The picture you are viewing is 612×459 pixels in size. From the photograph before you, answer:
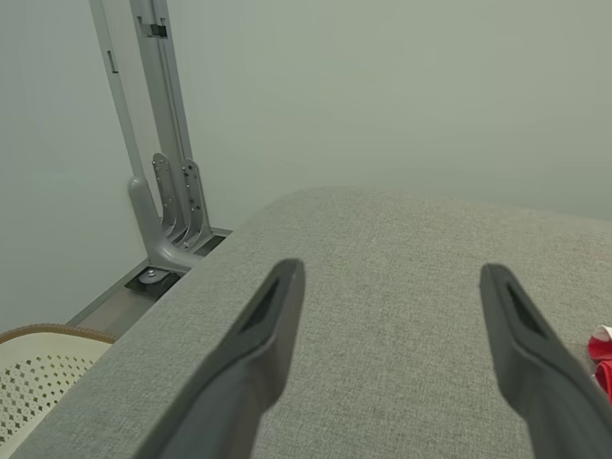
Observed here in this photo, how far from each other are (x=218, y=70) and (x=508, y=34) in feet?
1.39

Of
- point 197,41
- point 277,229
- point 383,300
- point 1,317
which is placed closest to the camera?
point 383,300

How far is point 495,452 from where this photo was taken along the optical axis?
20.9cm

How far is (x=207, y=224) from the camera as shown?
864 millimetres

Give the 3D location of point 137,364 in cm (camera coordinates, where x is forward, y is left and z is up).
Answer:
(29.3, 10.5, -8.6)

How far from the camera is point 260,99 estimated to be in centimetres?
71.2

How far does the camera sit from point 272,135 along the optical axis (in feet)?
2.41

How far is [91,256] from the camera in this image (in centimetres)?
68.2

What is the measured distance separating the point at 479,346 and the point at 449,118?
44.9 centimetres

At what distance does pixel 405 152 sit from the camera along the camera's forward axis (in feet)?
2.22

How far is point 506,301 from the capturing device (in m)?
0.09

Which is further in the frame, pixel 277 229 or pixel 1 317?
pixel 1 317

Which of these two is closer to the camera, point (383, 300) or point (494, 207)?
point (383, 300)

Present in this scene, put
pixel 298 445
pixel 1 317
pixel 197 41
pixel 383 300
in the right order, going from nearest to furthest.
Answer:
pixel 298 445 → pixel 383 300 → pixel 1 317 → pixel 197 41

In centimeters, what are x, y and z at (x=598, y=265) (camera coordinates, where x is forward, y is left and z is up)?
(33.4, -24.5, -2.9)

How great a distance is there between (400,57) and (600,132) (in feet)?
1.01

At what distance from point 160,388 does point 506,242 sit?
294 mm

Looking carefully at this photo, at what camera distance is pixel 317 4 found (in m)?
0.61

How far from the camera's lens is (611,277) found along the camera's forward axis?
1.048 feet

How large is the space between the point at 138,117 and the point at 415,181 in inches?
17.47

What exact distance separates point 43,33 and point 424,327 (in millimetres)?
573

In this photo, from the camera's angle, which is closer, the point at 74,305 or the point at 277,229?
the point at 277,229

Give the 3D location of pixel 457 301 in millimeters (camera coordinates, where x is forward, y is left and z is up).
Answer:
(306, -110, -52)
